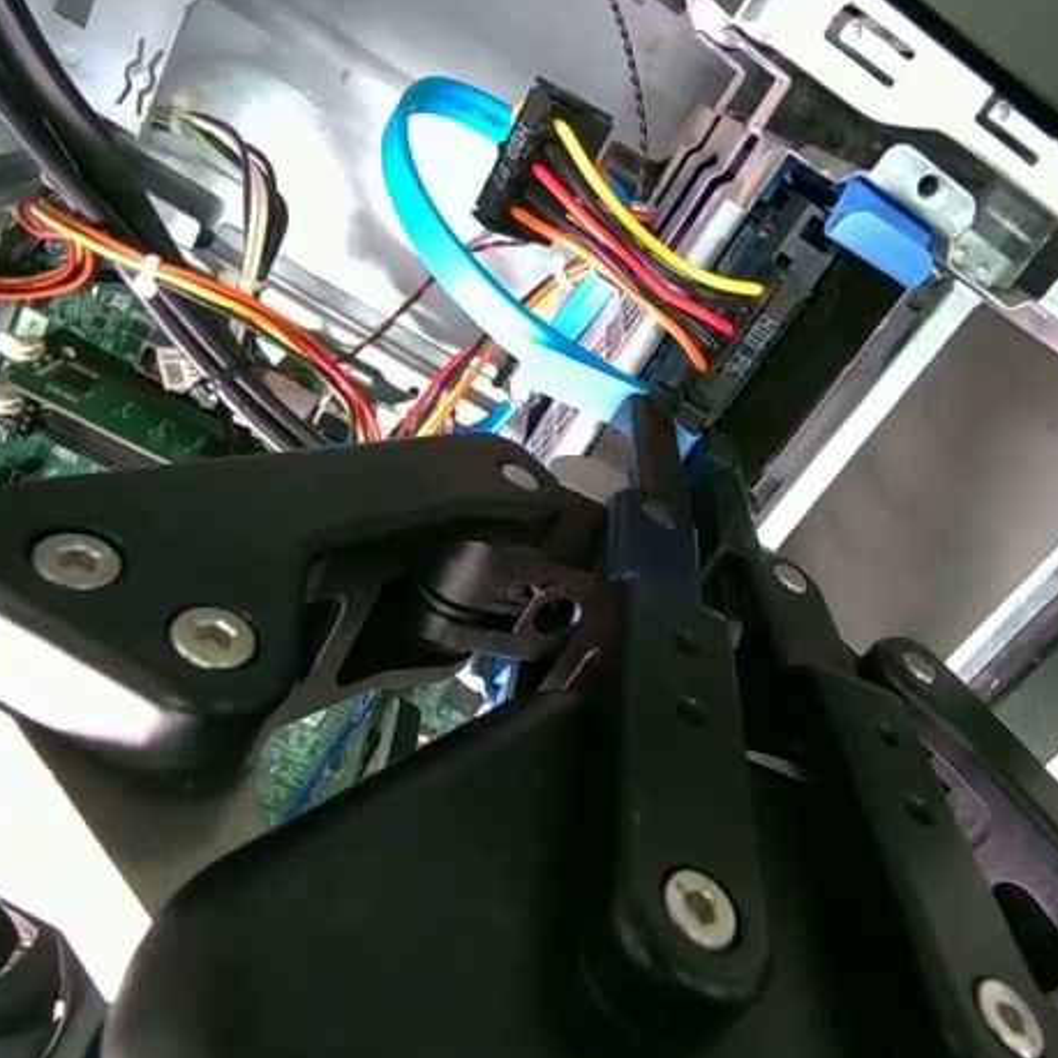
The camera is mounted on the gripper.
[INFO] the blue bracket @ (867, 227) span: 17 mm
